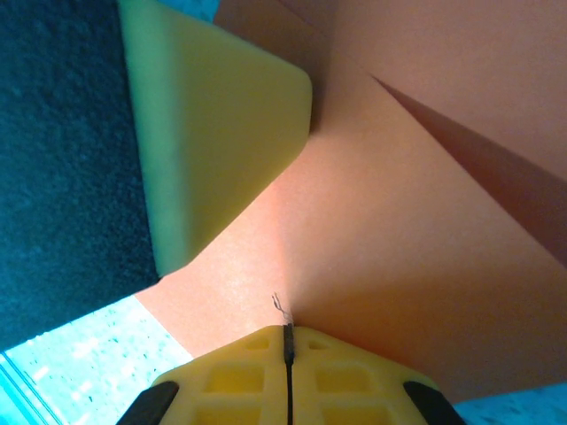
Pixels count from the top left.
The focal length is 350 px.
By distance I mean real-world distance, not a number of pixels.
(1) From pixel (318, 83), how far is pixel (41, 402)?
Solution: Around 0.31 m.
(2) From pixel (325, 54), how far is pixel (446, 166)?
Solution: Around 0.03 m.
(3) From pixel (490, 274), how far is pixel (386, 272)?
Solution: Around 0.02 m.
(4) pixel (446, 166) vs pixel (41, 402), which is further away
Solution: Pixel (41, 402).
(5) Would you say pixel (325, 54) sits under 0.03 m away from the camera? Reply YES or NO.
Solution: NO.
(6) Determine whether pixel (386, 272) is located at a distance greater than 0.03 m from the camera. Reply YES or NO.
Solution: YES.
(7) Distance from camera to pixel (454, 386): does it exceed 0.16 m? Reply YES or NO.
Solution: NO.
